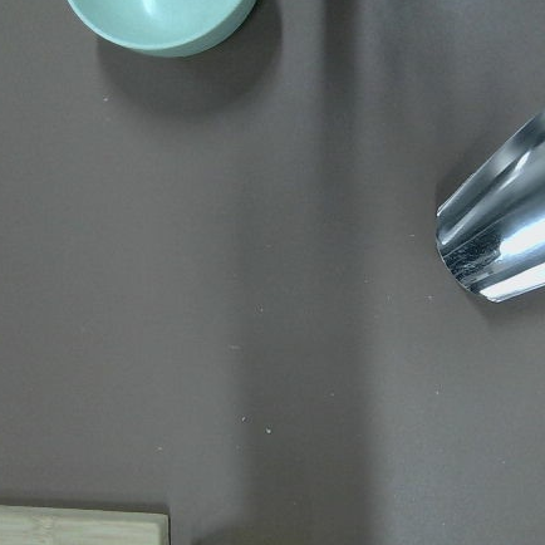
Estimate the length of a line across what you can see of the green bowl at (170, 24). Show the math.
Real size ≈ 9.6 cm
Edges: (86, 24), (240, 24)
Apparent size = 240 - 86 = 154 px
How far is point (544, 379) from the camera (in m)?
0.376
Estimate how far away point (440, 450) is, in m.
0.384
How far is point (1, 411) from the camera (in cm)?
42.5
